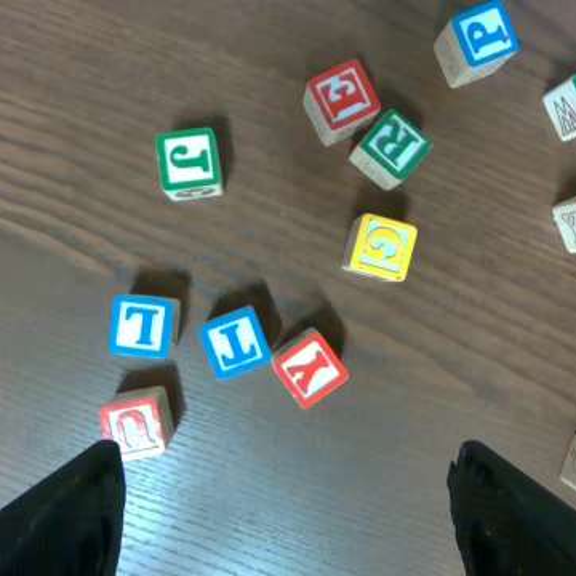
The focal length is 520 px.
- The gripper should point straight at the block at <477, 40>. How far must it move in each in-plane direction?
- Right by 0.102 metres, up by 0.069 metres
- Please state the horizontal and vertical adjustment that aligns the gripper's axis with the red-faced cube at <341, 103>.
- Right by 0.030 metres, up by 0.040 metres
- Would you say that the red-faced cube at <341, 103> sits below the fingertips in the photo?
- No
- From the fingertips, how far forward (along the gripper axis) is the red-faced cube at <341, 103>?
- 0.214 metres
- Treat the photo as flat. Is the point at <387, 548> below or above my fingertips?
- Below
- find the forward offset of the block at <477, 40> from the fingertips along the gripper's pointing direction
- 0.232 metres
